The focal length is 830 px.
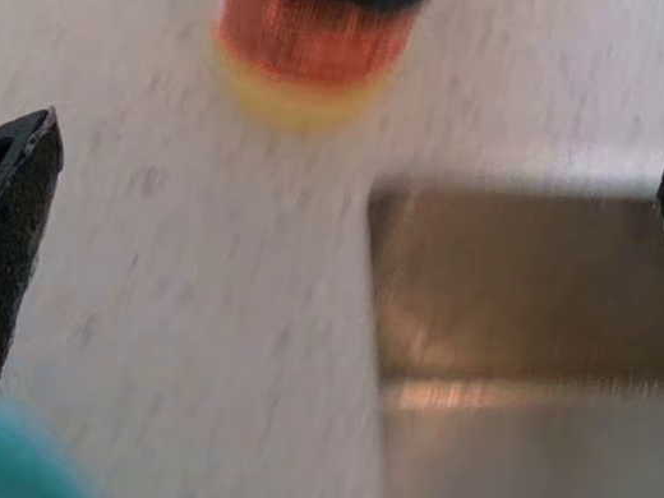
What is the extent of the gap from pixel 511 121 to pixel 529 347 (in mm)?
162

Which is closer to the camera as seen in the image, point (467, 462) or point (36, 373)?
point (36, 373)

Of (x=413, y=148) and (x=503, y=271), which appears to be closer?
(x=413, y=148)

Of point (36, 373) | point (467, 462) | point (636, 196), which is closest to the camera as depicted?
point (36, 373)

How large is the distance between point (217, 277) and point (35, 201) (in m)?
0.094

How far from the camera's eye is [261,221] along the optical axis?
21.4cm

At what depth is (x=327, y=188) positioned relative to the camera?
222mm

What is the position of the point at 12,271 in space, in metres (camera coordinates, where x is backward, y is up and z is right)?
(-0.105, -0.003, -0.041)

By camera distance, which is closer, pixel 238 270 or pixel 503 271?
pixel 238 270

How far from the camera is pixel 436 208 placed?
243mm

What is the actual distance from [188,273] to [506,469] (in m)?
0.267

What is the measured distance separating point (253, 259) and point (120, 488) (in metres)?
0.062

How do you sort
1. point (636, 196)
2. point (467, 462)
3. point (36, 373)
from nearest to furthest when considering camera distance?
point (36, 373) → point (636, 196) → point (467, 462)

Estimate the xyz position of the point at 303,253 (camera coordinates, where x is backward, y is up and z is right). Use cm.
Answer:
(-21.3, -0.1, -0.8)

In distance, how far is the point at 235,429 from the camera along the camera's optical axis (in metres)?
0.193

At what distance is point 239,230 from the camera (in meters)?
0.212

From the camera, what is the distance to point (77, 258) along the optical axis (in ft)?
0.660

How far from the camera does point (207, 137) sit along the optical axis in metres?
0.222

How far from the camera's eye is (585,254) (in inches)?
11.45

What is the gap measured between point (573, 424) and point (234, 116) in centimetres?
28.6

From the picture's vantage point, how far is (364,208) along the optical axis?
0.732 ft

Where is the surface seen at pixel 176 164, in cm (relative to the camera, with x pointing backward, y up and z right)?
(-21.7, 2.3, -4.1)

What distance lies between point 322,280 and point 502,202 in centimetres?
6.7
